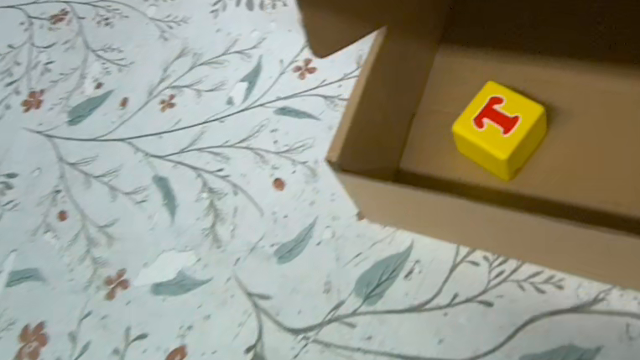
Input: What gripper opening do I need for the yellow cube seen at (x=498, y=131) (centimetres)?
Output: 3.4
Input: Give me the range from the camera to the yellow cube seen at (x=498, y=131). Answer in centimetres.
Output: 24.0
